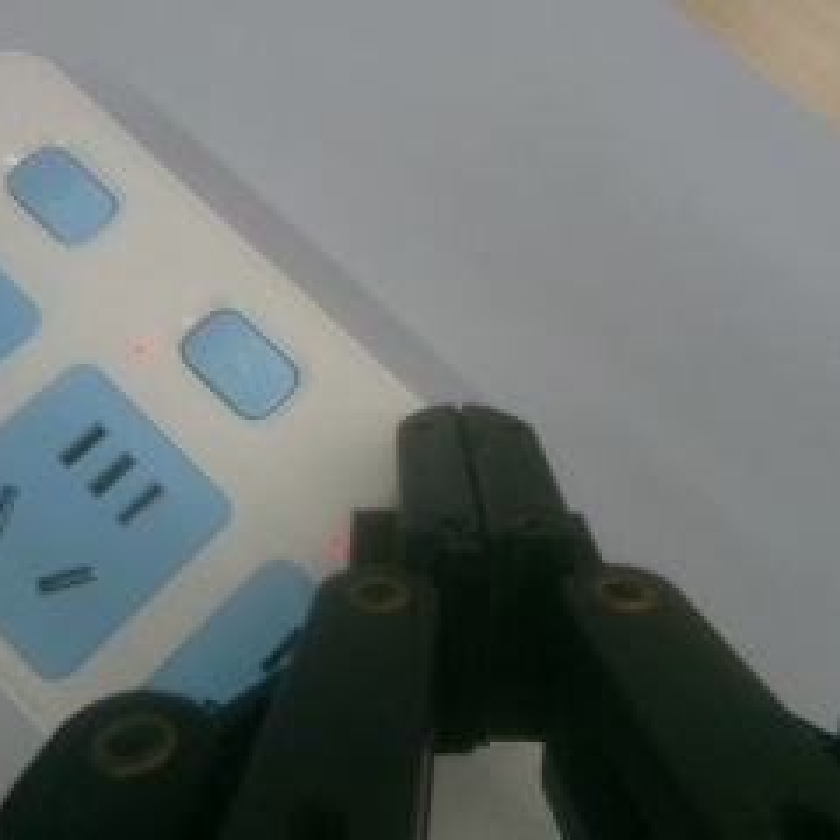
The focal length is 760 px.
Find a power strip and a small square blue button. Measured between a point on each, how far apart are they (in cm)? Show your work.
Power strip: at (78, 411), depth ~ 11.3 cm
Small square blue button: at (54, 183), depth ~ 12.4 cm
Gap across the image ~ 3.9 cm
Depth gap = 12.4 - 11.3 = 1.1 cm
Total distance = sqrt(gap across the image**2 + depth gap**2) = sqrt(3.9**2 + 1.1**2) = 4.1 cm
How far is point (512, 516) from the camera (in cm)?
8.1
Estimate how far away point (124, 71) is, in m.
0.166
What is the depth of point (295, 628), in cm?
10.6
